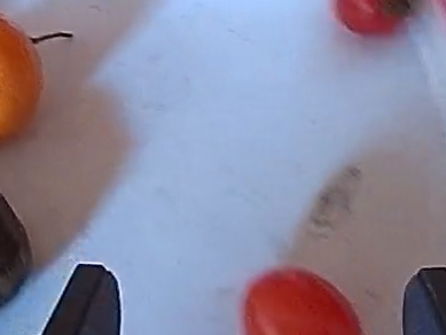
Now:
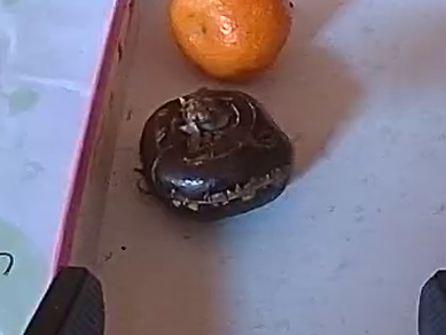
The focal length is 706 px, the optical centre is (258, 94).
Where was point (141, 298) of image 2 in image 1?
out of view
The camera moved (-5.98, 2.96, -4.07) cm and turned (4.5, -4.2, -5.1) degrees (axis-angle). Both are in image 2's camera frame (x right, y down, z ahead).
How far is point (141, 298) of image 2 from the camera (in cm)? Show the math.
Match in image 1: out of view, so can't triangulate
Depth by eye: about 18.8 cm
